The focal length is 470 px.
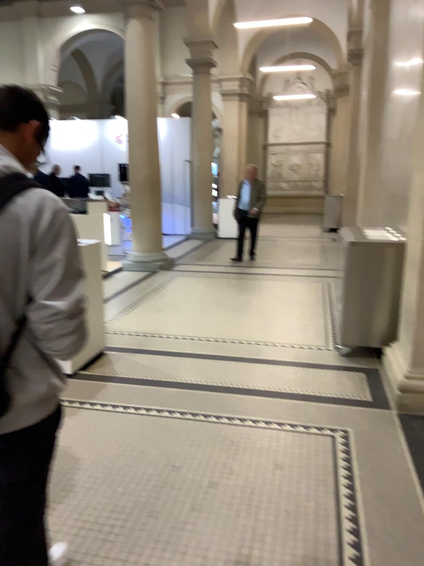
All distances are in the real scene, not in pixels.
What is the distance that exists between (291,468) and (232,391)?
3.30 ft

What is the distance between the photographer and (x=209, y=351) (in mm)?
4254

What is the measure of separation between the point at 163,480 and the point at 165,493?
108mm

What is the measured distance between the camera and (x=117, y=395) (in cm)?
336

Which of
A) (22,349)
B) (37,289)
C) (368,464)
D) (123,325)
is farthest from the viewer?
(123,325)

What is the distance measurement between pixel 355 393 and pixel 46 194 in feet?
9.58

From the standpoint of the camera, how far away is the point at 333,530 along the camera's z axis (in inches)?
82.0

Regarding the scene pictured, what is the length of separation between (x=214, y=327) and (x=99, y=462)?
8.05ft

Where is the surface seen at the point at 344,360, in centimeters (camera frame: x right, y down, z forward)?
(113, 68, 403)

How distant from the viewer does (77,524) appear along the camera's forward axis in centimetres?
212

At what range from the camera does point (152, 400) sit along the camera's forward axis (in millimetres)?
3303

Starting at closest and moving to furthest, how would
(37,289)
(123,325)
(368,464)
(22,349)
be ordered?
(37,289)
(22,349)
(368,464)
(123,325)

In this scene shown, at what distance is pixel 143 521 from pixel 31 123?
69.1 inches

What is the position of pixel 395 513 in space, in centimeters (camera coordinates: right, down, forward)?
(85, 107, 218)

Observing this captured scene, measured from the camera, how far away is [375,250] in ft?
12.4

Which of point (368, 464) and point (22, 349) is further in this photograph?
point (368, 464)

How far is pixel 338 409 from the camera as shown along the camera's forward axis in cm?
316

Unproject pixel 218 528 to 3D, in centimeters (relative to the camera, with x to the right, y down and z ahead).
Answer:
(3, 109, 209)

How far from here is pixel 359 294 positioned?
3883mm

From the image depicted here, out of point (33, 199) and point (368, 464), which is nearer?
point (33, 199)

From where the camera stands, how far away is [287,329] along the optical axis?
480cm

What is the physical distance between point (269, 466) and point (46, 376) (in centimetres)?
173
